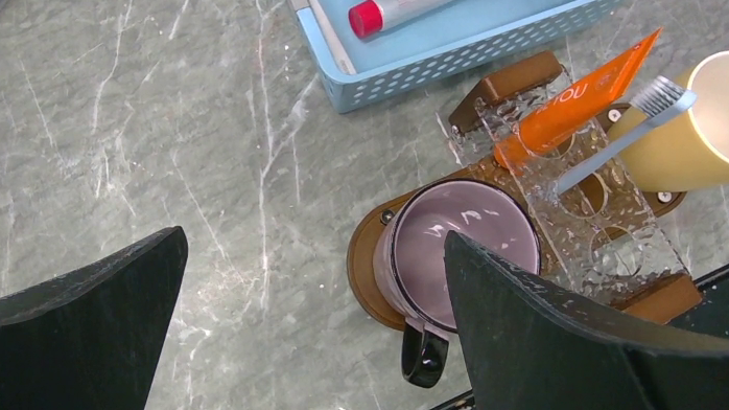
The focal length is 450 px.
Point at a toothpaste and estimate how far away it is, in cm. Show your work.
Location: (574, 94)
Opposite edges: (499, 164), (652, 48)
Size in pixels = sqrt((652 - 499)^2 + (164 - 48)^2) = 192 px
Physical size: about 11.1 cm
Distance from the camera = focal length * physical size / size in pixels = 450 * 11.1 / 192 = 26.0 cm
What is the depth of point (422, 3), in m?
0.397
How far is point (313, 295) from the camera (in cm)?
35.6
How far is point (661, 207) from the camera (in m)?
0.366
